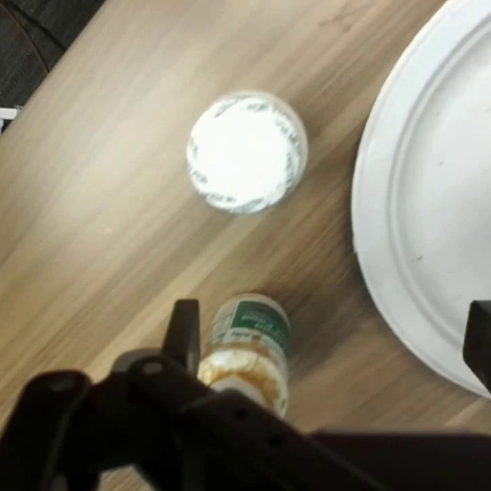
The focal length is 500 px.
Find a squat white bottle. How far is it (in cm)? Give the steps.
Position in the image: (247, 151)
Opposite edges: (205, 111), (288, 194)
Size in the image = sqrt((288 - 205)**2 + (194 - 111)**2) = 117 px
Physical size ~ 4.0 cm
Depth = focal length * physical size / size in the image = 500 * 4.0 / 117 = 17.1 cm
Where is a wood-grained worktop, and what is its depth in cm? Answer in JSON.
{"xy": [73, 238], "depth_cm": 27.2}
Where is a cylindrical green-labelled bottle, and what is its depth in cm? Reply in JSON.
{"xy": [256, 324], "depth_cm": 22.5}
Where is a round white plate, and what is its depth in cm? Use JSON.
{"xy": [380, 204], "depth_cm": 23.1}
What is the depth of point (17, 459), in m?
0.09
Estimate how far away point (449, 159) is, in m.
0.24
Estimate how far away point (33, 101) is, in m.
0.26
